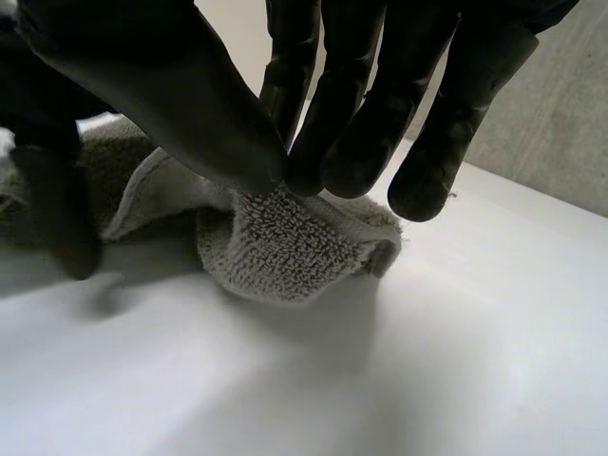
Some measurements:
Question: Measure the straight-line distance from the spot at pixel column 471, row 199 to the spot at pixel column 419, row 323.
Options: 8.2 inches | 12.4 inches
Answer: 12.4 inches

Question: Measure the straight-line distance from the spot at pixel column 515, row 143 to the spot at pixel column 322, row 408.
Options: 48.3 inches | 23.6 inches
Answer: 23.6 inches

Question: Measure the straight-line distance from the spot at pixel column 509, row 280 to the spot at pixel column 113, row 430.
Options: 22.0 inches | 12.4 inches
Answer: 12.4 inches

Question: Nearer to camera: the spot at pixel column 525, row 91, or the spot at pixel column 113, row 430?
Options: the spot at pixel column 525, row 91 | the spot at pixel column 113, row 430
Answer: the spot at pixel column 113, row 430

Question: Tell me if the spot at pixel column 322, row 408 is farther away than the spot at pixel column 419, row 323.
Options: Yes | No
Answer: No

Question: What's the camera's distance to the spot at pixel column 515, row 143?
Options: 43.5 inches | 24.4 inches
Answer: 24.4 inches

